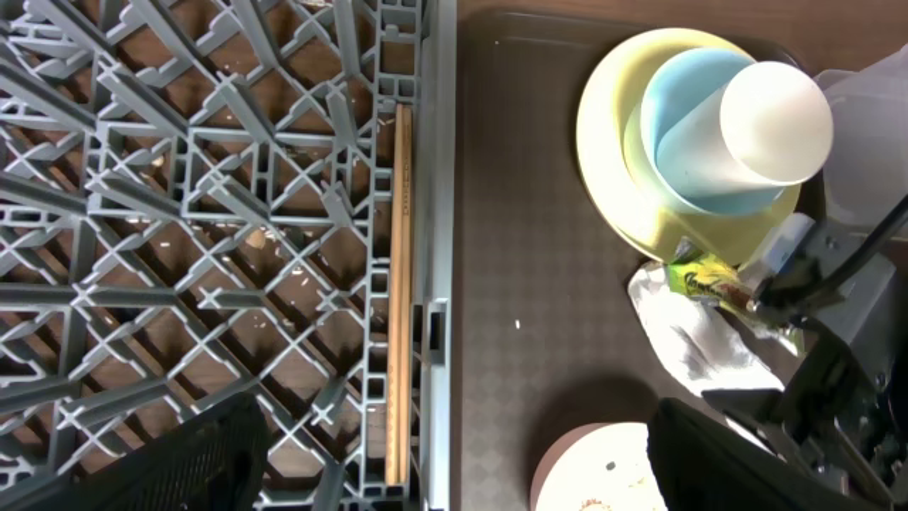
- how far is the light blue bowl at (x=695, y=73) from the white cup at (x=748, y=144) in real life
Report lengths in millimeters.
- 81 mm
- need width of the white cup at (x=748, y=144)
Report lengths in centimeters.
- 6.6 cm
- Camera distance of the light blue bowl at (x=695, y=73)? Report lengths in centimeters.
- 31.7 cm
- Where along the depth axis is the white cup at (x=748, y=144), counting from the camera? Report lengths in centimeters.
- 26.6 cm
